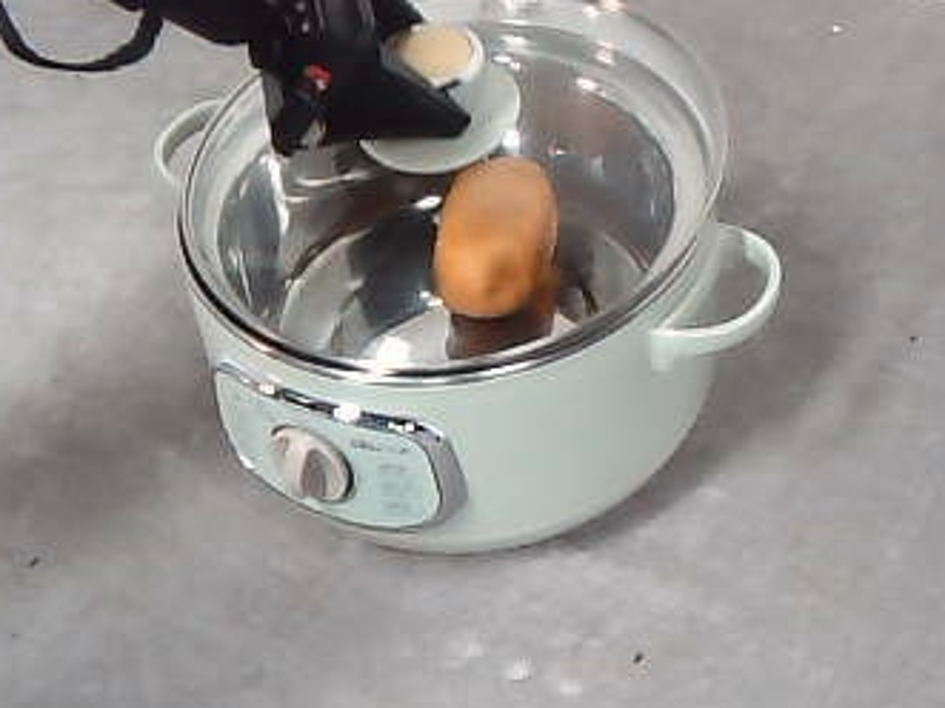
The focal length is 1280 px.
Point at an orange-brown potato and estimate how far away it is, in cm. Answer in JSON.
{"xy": [498, 238], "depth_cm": 58.9}
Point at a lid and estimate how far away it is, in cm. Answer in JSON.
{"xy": [612, 115], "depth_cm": 59.3}
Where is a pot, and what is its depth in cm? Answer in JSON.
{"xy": [526, 458], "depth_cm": 53.7}
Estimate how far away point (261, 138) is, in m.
0.61
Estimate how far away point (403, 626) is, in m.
0.59
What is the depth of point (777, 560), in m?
0.59
